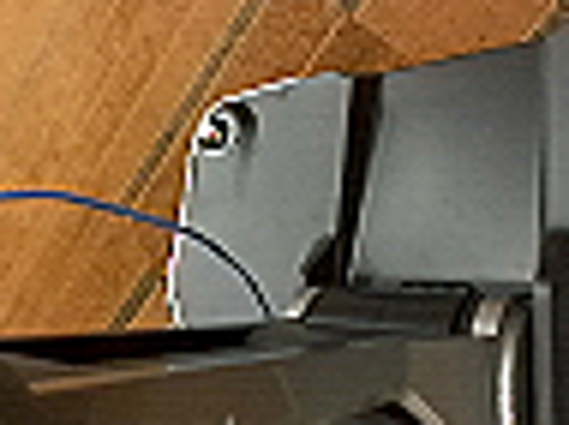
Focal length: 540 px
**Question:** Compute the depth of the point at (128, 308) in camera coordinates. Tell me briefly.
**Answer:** Seen from the camera, the point at (128, 308) lies at a depth of 1.154 m.

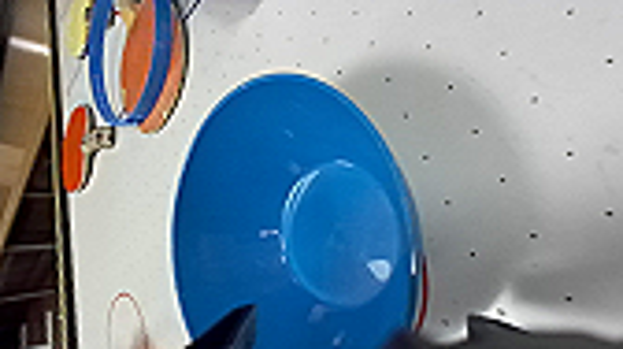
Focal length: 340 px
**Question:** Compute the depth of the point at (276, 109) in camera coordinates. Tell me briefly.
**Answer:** Seen from the camera, the point at (276, 109) lies at a depth of 0.184 m.

